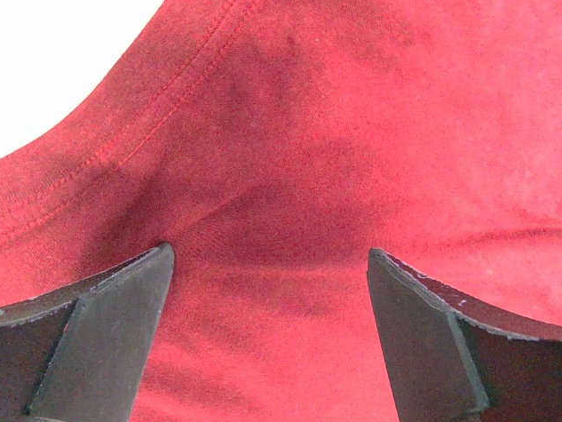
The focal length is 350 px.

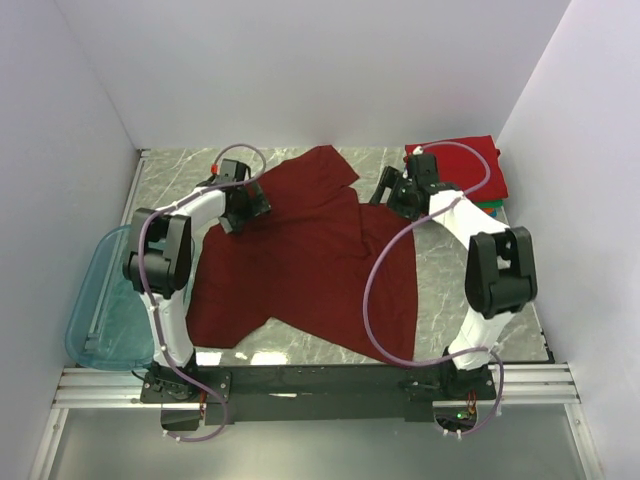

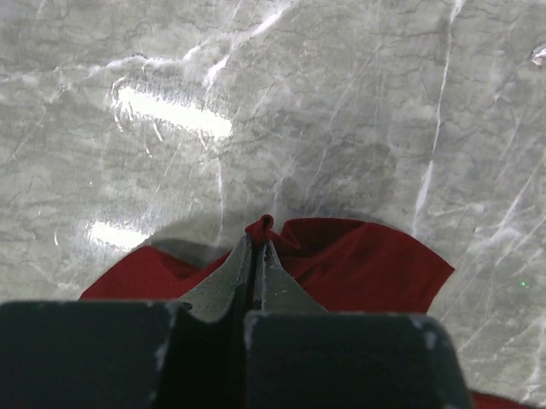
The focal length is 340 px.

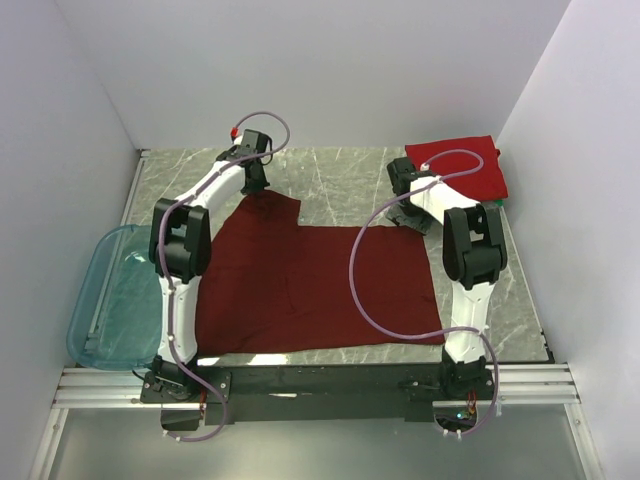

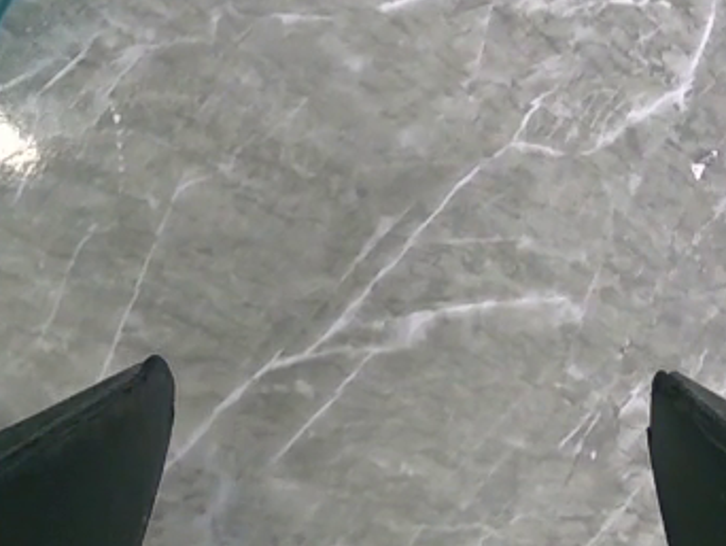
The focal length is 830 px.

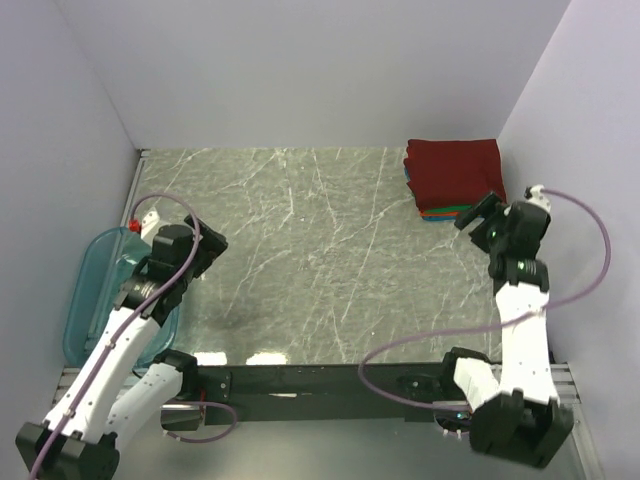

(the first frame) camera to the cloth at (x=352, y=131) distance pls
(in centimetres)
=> Close to 15.3 cm.
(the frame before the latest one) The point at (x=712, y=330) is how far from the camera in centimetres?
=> The camera is 43.3 cm from the point at (x=712, y=330).
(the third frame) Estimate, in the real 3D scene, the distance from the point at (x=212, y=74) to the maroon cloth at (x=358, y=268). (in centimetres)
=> Estimated: 14.7 cm.
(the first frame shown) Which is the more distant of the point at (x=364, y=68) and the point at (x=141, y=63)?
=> the point at (x=364, y=68)
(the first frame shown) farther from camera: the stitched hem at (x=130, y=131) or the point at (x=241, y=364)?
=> The point at (x=241, y=364) is further.
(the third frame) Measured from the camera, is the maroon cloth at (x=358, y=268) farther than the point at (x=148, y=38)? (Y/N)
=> Y.
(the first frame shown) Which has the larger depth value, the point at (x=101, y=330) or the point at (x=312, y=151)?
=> The point at (x=312, y=151) sits farther back.
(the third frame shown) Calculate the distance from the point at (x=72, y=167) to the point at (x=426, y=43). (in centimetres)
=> approx 21.6 cm
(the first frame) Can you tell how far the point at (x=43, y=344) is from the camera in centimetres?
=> Somewhere near 7.2 cm.
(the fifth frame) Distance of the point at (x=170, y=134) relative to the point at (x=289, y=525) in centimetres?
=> About 15.5 cm, straight-line.
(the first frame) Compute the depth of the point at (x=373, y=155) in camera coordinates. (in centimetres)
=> Maybe 16.0 cm.
